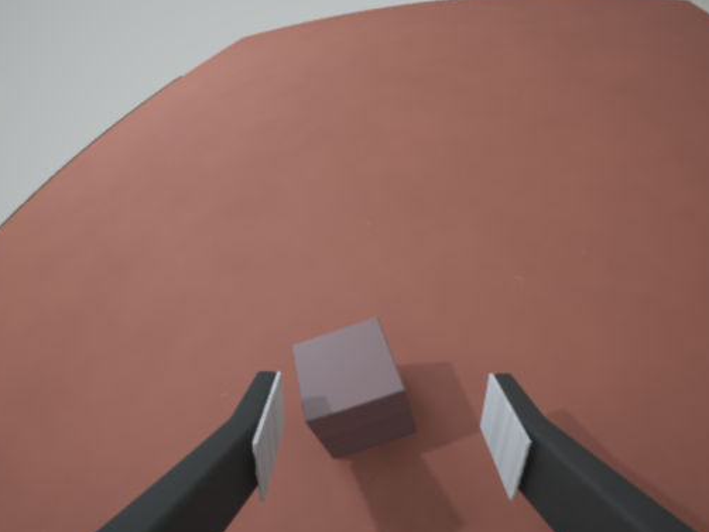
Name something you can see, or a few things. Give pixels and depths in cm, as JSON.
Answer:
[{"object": "cube", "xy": [352, 390], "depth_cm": 13.0}]

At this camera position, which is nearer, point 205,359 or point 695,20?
point 205,359

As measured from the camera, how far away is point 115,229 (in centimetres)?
32.4

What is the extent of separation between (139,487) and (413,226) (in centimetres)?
18.5

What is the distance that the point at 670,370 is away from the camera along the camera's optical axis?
0.433ft

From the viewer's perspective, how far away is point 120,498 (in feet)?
0.48

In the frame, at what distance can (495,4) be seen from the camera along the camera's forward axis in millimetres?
592

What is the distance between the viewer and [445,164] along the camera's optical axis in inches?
10.54

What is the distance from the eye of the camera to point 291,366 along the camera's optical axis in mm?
182

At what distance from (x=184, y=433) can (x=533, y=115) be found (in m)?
0.30

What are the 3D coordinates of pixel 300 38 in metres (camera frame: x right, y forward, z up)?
(-0.093, 0.678, 0.394)

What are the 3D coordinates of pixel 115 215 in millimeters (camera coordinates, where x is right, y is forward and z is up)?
(-213, 344, 45)

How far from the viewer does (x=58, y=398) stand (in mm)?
197

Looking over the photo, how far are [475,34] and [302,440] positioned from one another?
0.51 meters

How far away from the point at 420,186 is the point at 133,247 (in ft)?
0.69

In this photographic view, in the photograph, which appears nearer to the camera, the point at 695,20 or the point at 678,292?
the point at 678,292

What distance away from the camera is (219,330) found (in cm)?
20.8

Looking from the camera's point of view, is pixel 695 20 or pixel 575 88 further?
pixel 695 20
